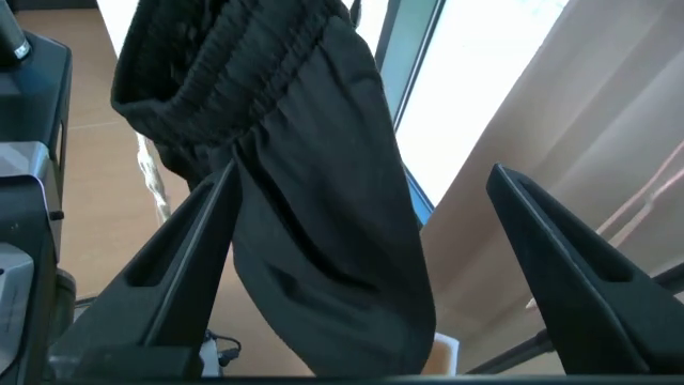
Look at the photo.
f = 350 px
<question>The spot at (x=650, y=251) is how far from the camera (inches)?</question>
<answer>About 20.0 inches from the camera.</answer>
<question>how much farther is the spot at (x=560, y=36) compared to the spot at (x=26, y=51)
Use inches.</question>
<answer>4.5 inches, approximately.</answer>
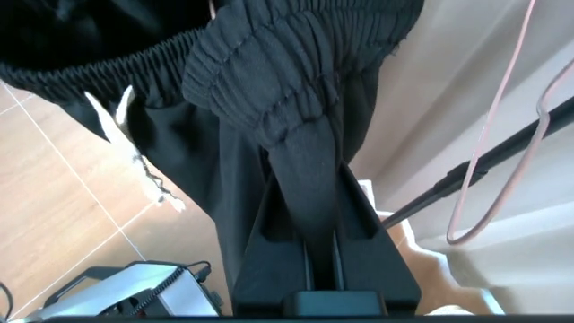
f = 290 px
<question>The spot at (x=534, y=21) is how far from the camera (inches)?</question>
<answer>About 16.5 inches from the camera.</answer>
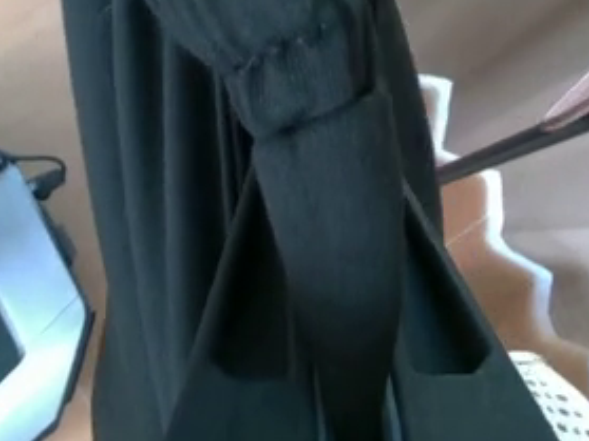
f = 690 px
<question>The spot at (x=471, y=144) is how far from the camera (inches)?</question>
<answer>About 47.1 inches from the camera.</answer>
